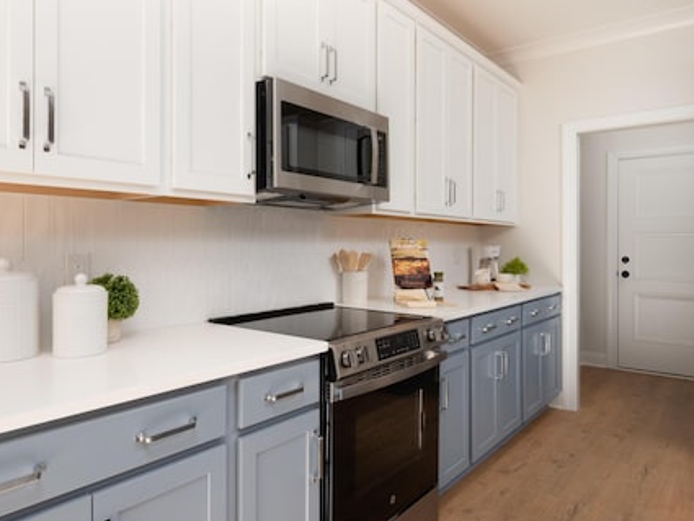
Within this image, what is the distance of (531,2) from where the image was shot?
338cm

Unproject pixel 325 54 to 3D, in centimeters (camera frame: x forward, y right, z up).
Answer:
(219, -9, 84)

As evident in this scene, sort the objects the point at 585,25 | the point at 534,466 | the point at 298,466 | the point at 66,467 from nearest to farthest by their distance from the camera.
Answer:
the point at 66,467
the point at 298,466
the point at 534,466
the point at 585,25

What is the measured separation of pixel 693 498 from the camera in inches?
103

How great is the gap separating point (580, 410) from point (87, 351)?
3618mm

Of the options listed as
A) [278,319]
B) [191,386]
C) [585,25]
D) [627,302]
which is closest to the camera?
[191,386]

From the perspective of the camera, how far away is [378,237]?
3.20 m

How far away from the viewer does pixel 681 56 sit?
11.9 ft

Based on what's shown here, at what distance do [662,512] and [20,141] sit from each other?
2.92 meters

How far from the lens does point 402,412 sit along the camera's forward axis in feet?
6.69

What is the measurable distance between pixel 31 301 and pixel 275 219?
1206 millimetres

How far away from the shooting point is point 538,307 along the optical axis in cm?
356

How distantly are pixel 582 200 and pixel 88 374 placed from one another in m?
5.25

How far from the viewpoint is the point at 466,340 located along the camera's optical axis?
2.64 m

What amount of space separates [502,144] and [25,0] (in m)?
3.26

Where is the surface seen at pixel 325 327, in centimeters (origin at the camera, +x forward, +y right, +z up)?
(204, -8, -26)

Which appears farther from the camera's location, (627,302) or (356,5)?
(627,302)

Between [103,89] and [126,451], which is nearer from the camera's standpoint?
[126,451]

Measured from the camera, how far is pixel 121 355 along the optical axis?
1.49m

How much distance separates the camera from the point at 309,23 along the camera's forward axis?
2112 mm

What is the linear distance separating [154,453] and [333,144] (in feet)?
4.44

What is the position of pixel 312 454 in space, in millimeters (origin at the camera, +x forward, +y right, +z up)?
(1672, -110, -611)

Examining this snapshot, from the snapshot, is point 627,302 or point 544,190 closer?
point 544,190
